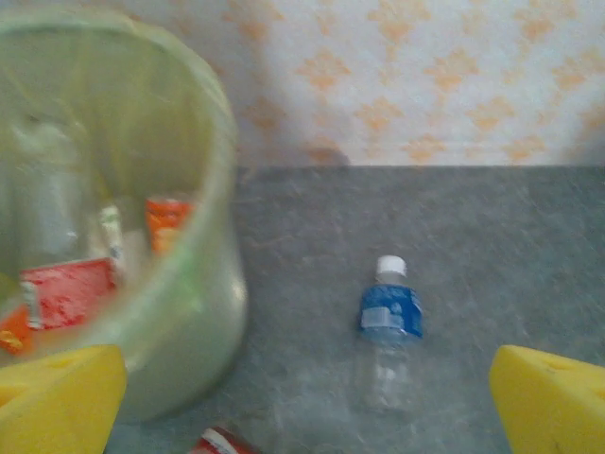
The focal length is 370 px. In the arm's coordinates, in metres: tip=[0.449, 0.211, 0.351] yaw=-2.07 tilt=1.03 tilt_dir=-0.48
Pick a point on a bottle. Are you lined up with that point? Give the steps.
Bottle: at (389, 314)
Spot straight below the gripper: (321, 438)
Error right in the image ≈ 0.071 m
Error up in the image ≈ 0.104 m
Image right, in the arm's axes = (cos(yaw), sin(yaw)) = (cos(-2.07), sin(-2.07)) = (-0.479, -0.878)
Image up, in the arm's axes = (-sin(yaw), cos(yaw)) = (0.878, -0.479)
Move = error right · image right + error up · image up = 0.071 · (-0.479, -0.878) + 0.104 · (0.878, -0.479) = (0.057, -0.112) m
Target = tip + move = (0.449, 0.211) + (0.057, -0.112) = (0.506, 0.099) m
Length of the move = √(0.057² + (-0.112)²) = 0.126 m
Lined up (within 0.02 m)? 0.126 ≥ 0.02, so no
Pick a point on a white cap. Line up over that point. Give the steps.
White cap: at (389, 264)
Spot straight below the gripper: (321, 438)
Error right in the image ≈ 0.081 m
Error up in the image ≈ 0.166 m
Image right, in the arm's axes = (cos(yaw), sin(yaw)) = (cos(-2.07), sin(-2.07)) = (-0.479, -0.878)
Image up, in the arm's axes = (-sin(yaw), cos(yaw)) = (0.878, -0.479)
Move = error right · image right + error up · image up = 0.081 · (-0.479, -0.878) + 0.166 · (0.878, -0.479) = (0.107, -0.151) m
Target = tip + move = (0.449, 0.211) + (0.107, -0.151) = (0.556, 0.060) m
Length of the move = √(0.107² + (-0.151)²) = 0.185 m
Lined up before the move (within 0.02 m)? 0.185 ≥ 0.02, so no
